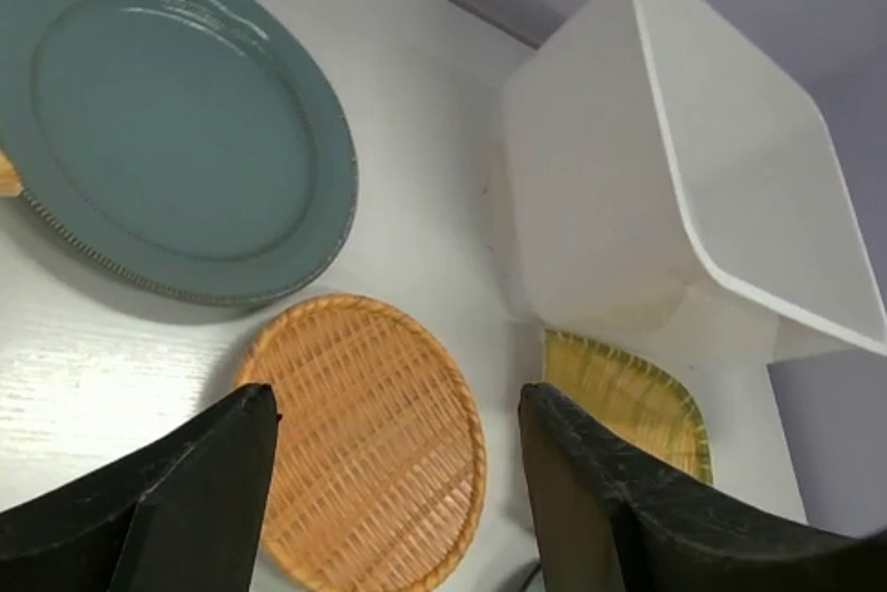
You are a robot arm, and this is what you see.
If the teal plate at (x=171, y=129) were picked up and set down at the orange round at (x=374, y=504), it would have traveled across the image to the right.
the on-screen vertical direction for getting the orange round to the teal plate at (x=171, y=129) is up
